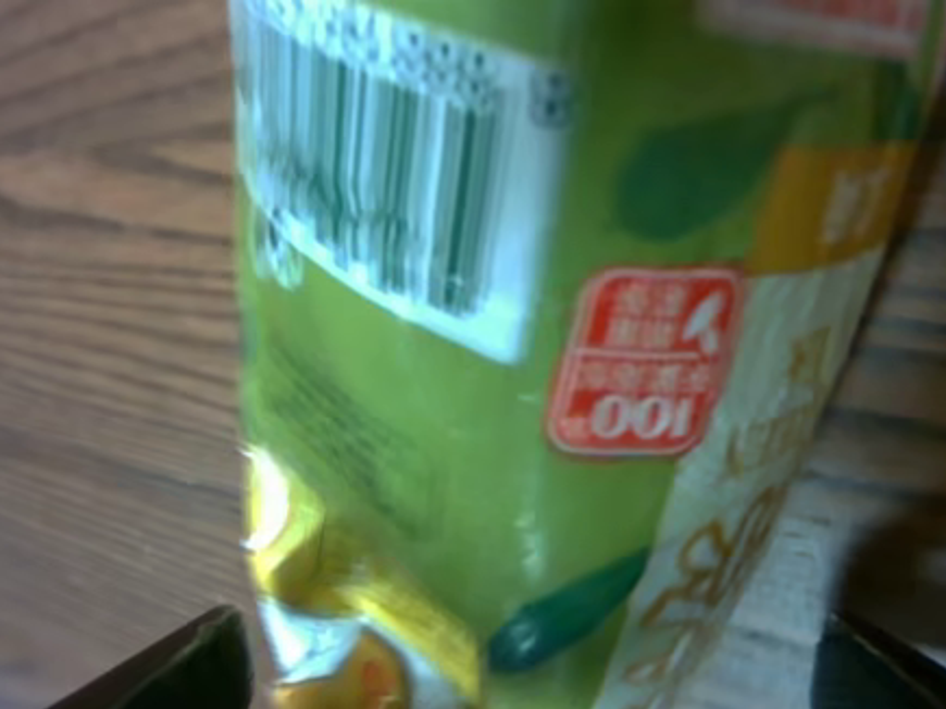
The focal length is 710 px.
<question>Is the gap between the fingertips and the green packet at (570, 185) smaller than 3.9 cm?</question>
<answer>Nope.</answer>
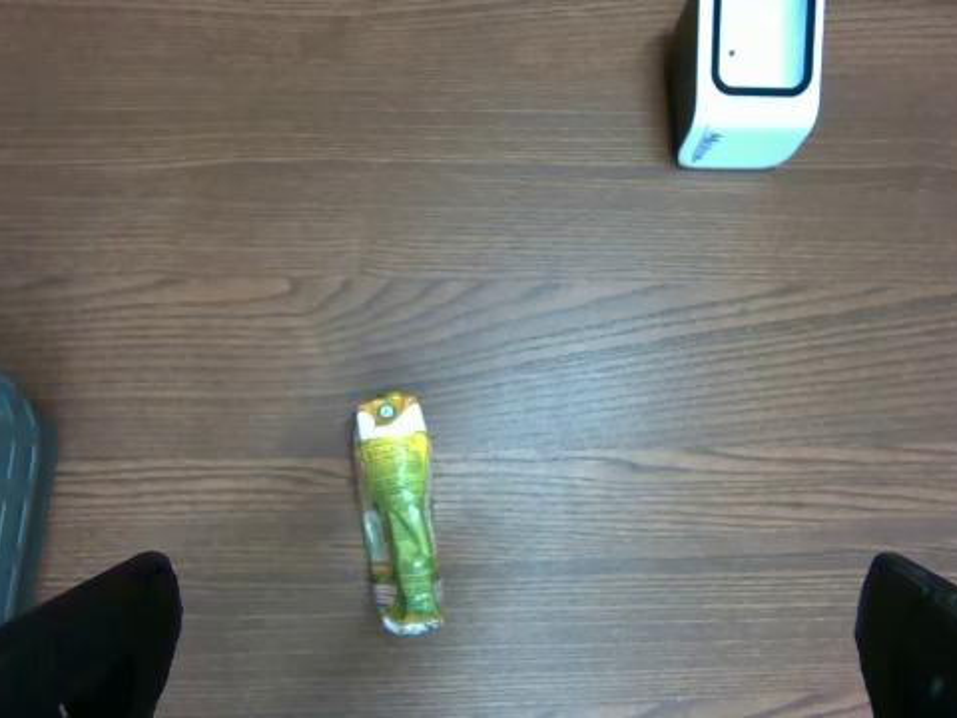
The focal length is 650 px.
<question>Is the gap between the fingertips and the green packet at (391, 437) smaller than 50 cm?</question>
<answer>Yep.</answer>
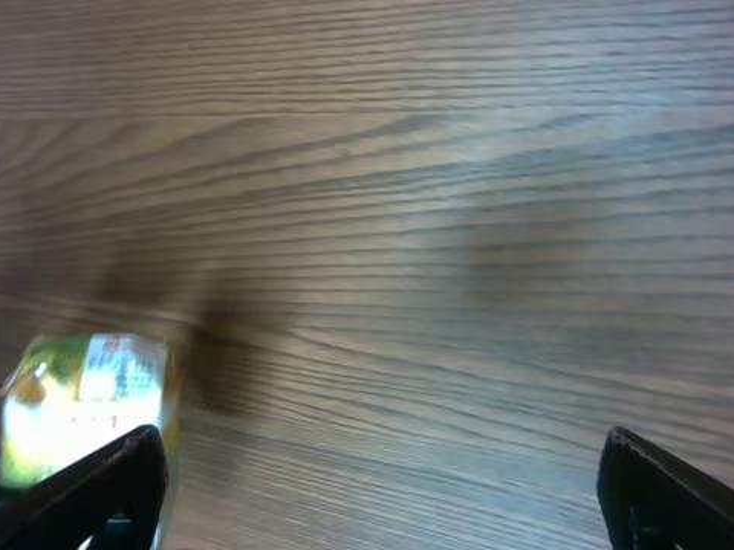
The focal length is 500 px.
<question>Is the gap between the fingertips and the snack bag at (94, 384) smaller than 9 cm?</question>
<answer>Nope.</answer>
